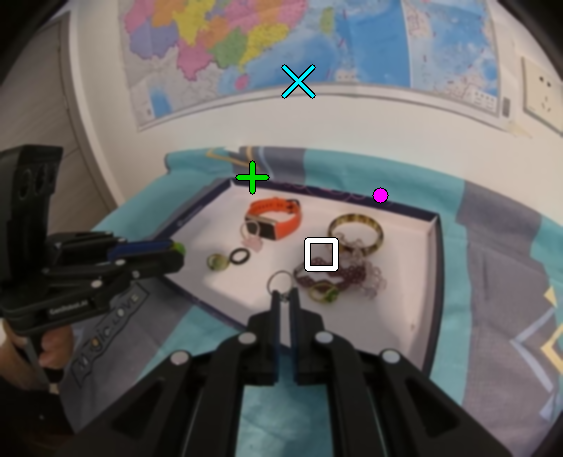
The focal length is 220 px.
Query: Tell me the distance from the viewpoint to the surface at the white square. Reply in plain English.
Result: I'd say 217 mm.
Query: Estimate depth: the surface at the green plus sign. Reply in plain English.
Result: Looks like 411 mm.
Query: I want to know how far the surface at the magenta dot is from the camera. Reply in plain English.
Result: About 293 mm from the camera.
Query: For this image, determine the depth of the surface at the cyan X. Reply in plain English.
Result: Roughly 261 mm from the viewpoint.
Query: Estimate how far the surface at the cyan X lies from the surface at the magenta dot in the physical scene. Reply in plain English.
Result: ~216 mm
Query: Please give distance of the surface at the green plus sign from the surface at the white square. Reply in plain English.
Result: Best guess: 261 mm.
